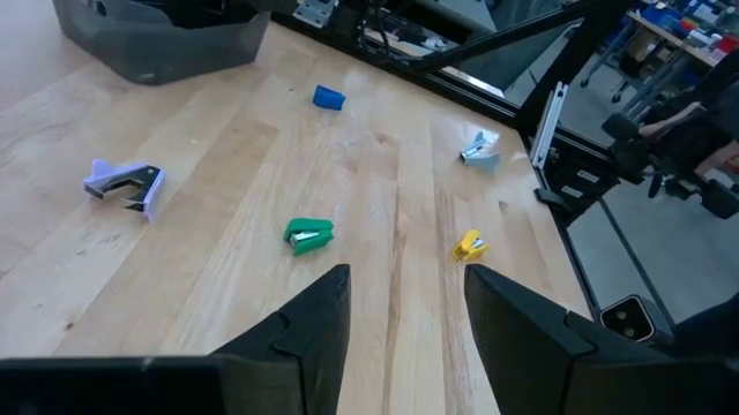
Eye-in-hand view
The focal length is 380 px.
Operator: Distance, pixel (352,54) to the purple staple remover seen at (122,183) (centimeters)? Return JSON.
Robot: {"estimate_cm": 45.2}
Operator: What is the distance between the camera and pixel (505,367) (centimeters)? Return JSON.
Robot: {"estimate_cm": 8.1}
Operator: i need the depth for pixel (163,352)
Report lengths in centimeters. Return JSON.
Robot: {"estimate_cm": 21.3}
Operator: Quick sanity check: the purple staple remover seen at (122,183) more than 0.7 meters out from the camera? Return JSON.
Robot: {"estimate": false}
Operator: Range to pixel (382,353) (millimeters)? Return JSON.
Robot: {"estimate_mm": 268}
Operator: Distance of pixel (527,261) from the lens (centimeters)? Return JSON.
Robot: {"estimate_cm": 41.6}
